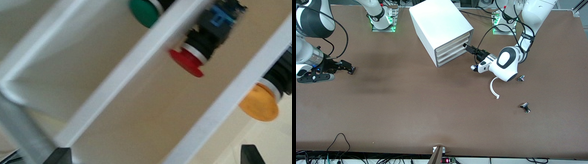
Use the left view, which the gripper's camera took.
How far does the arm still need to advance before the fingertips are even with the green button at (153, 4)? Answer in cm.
13.3 cm from the fingertips.
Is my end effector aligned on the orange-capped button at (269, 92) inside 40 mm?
no
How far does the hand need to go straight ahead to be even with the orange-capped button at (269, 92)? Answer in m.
Roughly 0.056 m ahead of the tips.
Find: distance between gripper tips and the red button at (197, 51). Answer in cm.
I'd put it at 11.7 cm.
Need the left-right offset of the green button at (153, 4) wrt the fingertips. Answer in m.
It comes to 0.013 m left.
